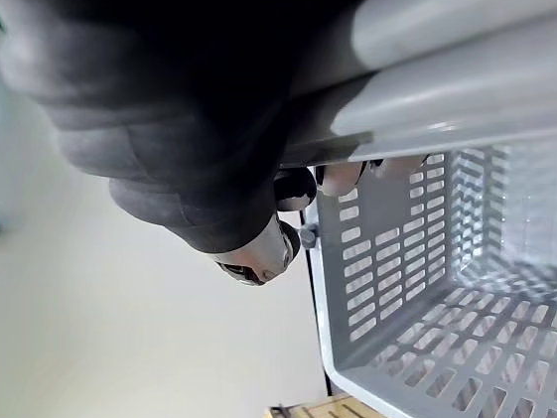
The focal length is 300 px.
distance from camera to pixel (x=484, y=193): 29.7 centimeters.
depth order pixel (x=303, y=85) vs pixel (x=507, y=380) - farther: Pixel (x=507, y=380).
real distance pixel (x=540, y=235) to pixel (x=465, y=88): 30.2 centimeters.
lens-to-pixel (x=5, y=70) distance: 4.9 centimeters.
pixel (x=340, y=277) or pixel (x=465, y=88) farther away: Pixel (x=340, y=277).
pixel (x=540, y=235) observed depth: 26.9 centimeters.
